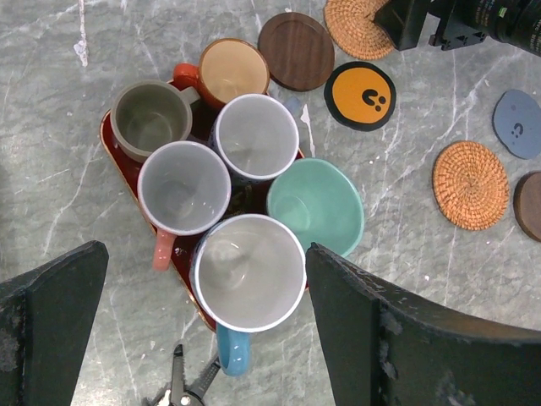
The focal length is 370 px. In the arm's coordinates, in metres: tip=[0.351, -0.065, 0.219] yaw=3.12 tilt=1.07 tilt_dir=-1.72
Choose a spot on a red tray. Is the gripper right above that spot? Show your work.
Red tray: at (248, 200)
Going straight down, the gripper lands at: (170, 256)
Gap right in the image: about 0.083 m
Gap up in the image: about 0.058 m
Image right, in the arm's axes = (cos(yaw), sin(yaw)) = (cos(3.12), sin(3.12)) = (-1.000, 0.022)
Image up, in the arm's axes = (-sin(yaw), cos(yaw)) = (-0.022, -1.000)
Move = gap right * image right + gap up * image up = 0.083 * (-1.000, 0.022) + 0.058 * (-0.022, -1.000) = (-0.084, -0.056) m
Target = tip + move = (0.351, -0.065) + (-0.084, -0.056) = (0.267, -0.121) m
Distance to move = sqrt((-0.084)^2 + (-0.056)^2) = 0.101 m
Lined up (within 0.02 m)? 0.101 >= 0.02, so no
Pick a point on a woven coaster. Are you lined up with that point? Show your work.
Woven coaster: at (469, 173)
Going straight down, the gripper lands at: (170, 256)
Gap right in the image: about 0.359 m
Gap up in the image: about 0.104 m
Image right, in the arm's axes = (cos(yaw), sin(yaw)) = (cos(3.12), sin(3.12)) = (-1.000, 0.022)
Image up, in the arm's axes = (-sin(yaw), cos(yaw)) = (-0.022, -1.000)
Move = gap right * image right + gap up * image up = 0.359 * (-1.000, 0.022) + 0.104 * (-0.022, -1.000) = (-0.361, -0.096) m
Target = tip + move = (0.351, -0.065) + (-0.361, -0.096) = (-0.010, -0.161) m
Distance to move = sqrt((-0.361)^2 + (-0.096)^2) = 0.374 m
Lined up (within 0.02 m)? 0.374 >= 0.02, so no
